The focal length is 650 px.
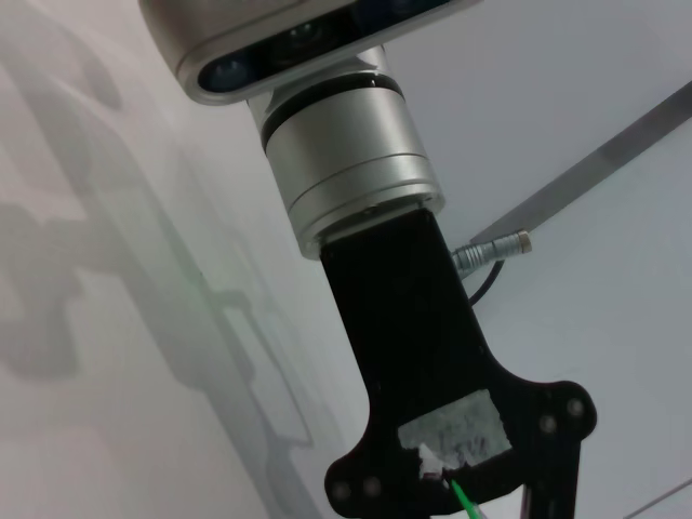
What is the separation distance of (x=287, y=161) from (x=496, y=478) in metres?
0.131

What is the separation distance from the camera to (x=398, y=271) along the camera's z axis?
0.231m

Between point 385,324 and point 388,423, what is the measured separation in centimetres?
3.3

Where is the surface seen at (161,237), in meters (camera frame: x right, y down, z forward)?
(-0.081, -0.010, 0.278)

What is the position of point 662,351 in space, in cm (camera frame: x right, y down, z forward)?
(32.4, 9.5, 69.3)

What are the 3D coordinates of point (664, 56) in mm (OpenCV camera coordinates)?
(365, -240, 777)

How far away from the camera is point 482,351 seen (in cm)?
22.1

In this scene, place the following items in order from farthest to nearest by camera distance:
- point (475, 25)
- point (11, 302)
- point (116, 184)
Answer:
1. point (475, 25)
2. point (116, 184)
3. point (11, 302)

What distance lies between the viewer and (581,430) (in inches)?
8.37

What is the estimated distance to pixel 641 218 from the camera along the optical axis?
75.4 cm

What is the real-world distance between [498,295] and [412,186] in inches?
24.17

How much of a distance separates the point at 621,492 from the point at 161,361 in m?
0.587

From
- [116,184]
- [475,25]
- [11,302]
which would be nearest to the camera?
[11,302]

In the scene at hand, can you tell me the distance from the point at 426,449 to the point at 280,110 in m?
0.130

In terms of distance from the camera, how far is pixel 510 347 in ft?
2.568

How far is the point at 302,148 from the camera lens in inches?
9.27

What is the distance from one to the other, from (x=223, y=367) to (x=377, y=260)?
78 millimetres

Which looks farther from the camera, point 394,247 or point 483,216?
point 483,216

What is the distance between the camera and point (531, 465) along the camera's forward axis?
21.3 cm

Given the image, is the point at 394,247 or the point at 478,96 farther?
the point at 478,96

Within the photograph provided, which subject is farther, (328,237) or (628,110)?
(628,110)

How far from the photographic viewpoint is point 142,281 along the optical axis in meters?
0.243

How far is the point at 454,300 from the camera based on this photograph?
0.226 meters
